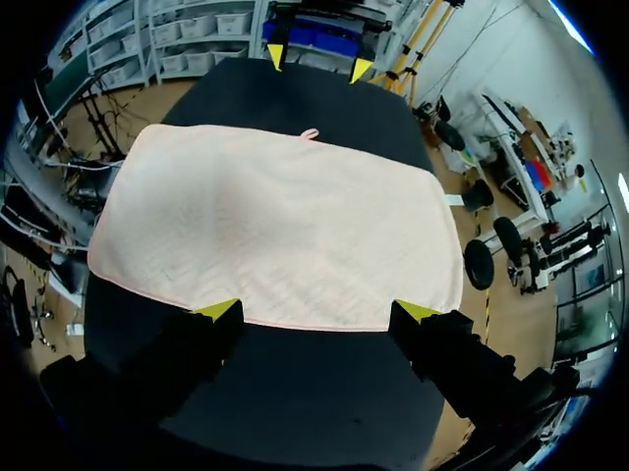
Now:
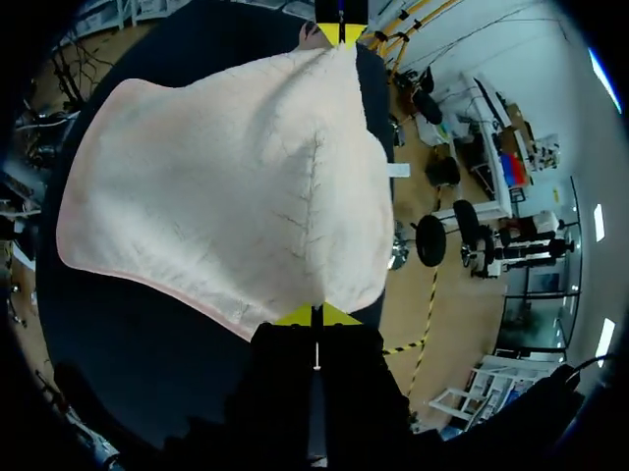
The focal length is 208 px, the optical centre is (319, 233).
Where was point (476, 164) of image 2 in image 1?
[504, 180]
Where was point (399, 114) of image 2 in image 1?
[426, 148]
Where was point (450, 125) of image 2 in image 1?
[473, 148]
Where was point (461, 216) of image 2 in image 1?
[502, 234]
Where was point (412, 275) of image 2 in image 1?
[466, 304]
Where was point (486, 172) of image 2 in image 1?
[515, 185]
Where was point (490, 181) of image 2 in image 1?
[521, 192]
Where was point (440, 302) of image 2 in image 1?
[495, 326]
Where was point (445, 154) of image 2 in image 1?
[475, 178]
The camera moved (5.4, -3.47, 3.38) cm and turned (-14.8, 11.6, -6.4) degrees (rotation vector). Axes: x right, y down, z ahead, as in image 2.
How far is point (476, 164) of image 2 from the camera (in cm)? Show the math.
Match in image 1: (504, 180)
Lens distortion: too large to triangulate
Estimated depth ≈ 200.0 cm
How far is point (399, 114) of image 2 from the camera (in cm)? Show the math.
Match in image 1: (426, 148)
Lens distortion: too large to triangulate
Estimated depth ≈ 153.6 cm
